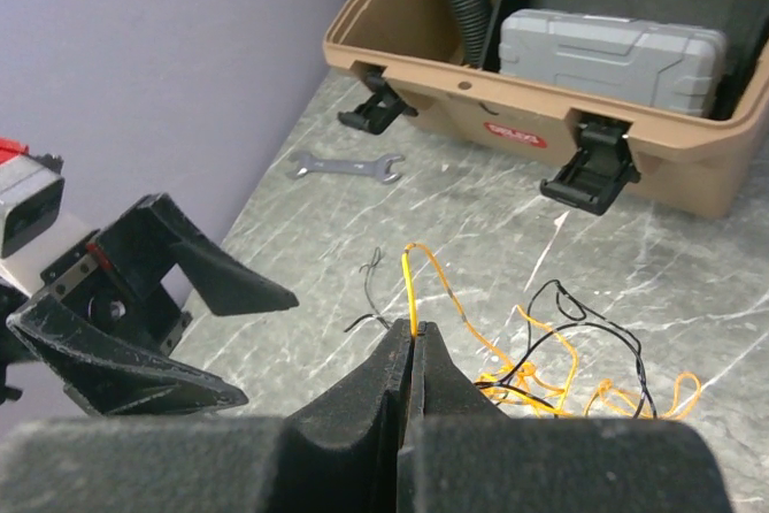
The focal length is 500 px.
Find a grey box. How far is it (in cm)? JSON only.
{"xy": [639, 61], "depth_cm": 40.7}
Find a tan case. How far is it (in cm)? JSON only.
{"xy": [393, 32], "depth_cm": 60.8}
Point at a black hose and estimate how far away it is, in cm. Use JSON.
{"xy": [470, 23], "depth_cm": 56.8}
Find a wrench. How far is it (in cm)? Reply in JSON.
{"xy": [376, 169], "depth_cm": 69.5}
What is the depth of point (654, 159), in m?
0.378
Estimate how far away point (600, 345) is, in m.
0.472
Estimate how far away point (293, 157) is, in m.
0.790
